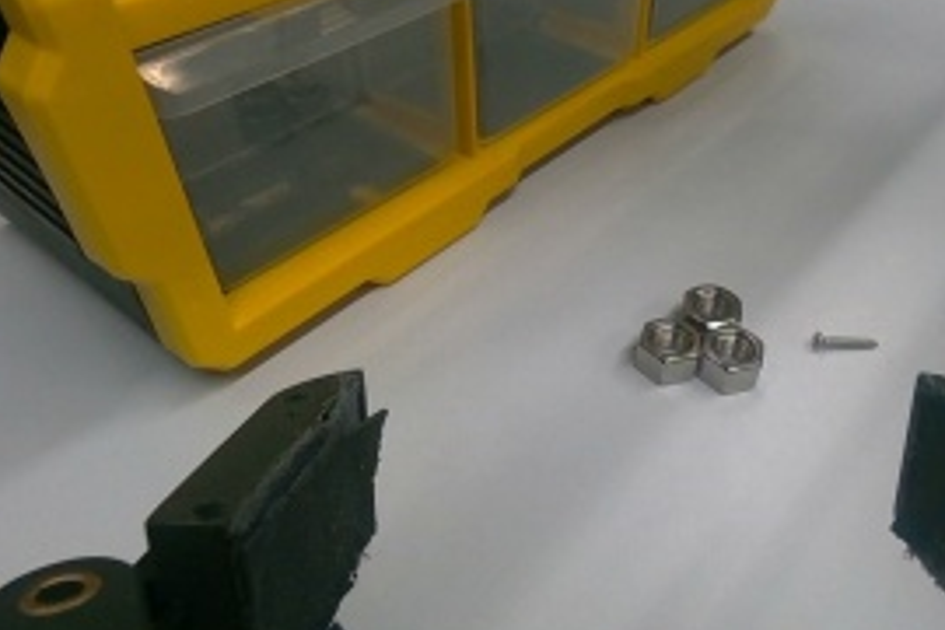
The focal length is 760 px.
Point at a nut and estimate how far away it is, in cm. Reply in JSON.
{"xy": [733, 344], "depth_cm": 26.0}
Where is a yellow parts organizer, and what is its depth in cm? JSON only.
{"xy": [285, 106], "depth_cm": 22.9}
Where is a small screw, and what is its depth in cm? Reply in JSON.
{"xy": [824, 344], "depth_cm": 27.8}
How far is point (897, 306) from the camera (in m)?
0.295
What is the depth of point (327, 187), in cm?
25.9
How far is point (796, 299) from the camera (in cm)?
29.5
